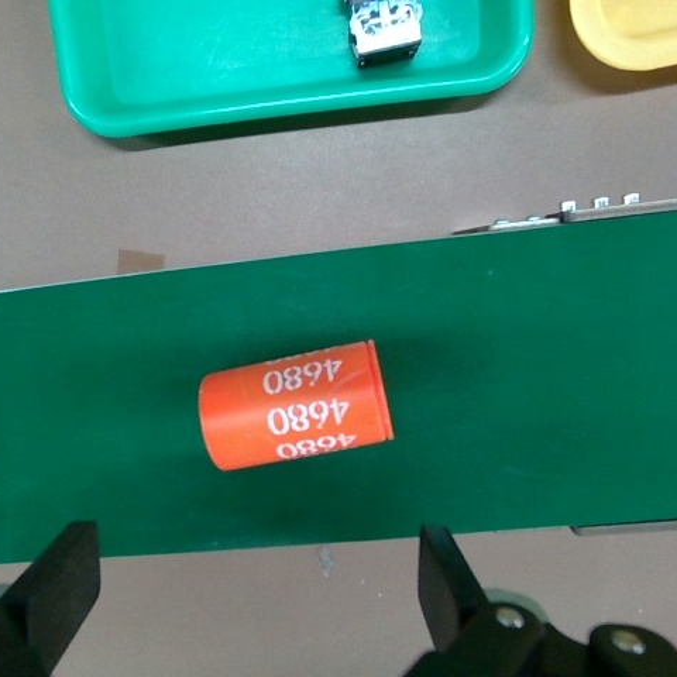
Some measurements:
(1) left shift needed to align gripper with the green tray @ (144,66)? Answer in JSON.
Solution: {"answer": true}
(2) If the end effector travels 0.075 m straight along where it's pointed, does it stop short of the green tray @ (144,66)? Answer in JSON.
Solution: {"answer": true}
